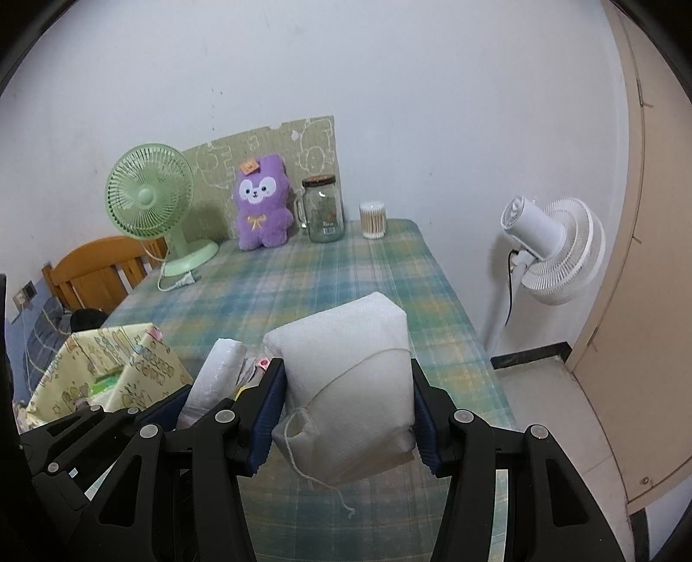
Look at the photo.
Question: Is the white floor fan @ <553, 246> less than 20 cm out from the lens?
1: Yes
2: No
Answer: 2

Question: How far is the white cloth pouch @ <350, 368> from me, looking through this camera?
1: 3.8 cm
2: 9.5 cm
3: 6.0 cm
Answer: 2

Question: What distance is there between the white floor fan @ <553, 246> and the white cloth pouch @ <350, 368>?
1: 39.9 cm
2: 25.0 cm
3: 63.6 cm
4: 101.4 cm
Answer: 3

